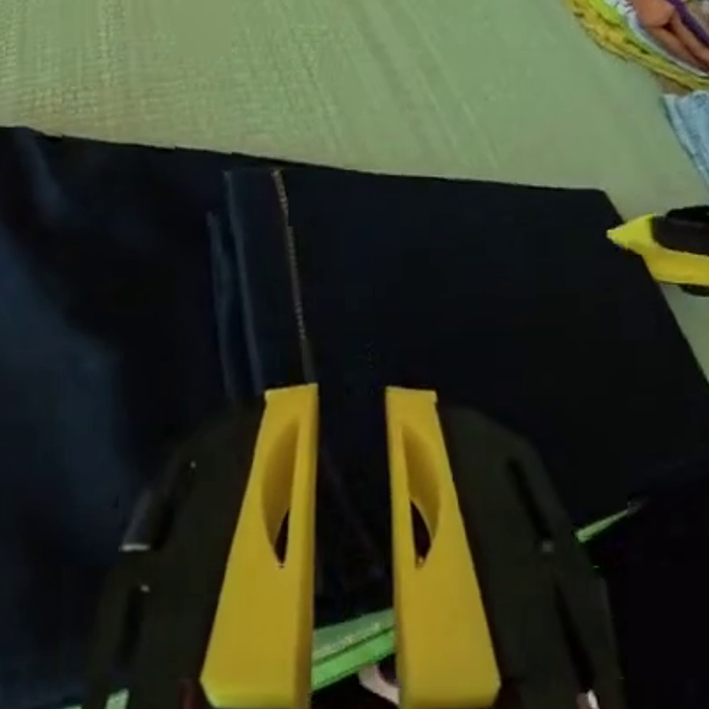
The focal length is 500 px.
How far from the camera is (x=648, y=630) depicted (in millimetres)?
284

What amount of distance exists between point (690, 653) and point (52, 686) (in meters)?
0.399

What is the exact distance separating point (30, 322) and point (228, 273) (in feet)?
0.347

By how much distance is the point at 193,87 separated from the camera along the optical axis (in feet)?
1.048

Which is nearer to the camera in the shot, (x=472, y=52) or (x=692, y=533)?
(x=692, y=533)

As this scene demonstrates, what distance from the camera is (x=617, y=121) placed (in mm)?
512

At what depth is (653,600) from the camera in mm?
295

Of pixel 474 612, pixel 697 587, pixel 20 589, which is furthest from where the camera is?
pixel 697 587

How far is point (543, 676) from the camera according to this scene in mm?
58

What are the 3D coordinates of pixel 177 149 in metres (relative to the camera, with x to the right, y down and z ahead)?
(-0.104, -0.124, 0.273)

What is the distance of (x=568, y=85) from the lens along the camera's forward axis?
0.493m

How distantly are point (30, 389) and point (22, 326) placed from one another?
0.110ft

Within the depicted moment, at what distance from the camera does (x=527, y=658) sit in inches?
2.39

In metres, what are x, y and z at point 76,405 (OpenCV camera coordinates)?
(-0.131, 0.022, 0.212)

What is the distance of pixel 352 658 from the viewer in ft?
0.716

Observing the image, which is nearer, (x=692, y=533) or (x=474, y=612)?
(x=474, y=612)

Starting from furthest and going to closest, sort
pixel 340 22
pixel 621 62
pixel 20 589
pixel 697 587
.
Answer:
pixel 621 62
pixel 340 22
pixel 697 587
pixel 20 589

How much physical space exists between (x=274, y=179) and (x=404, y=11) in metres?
0.298

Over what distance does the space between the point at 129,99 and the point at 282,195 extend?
0.144 meters

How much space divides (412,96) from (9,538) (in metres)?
0.417

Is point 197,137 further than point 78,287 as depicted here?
Yes

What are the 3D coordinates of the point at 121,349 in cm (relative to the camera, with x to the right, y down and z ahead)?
(-11.4, -0.4, 22.7)

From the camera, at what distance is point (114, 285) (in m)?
0.237
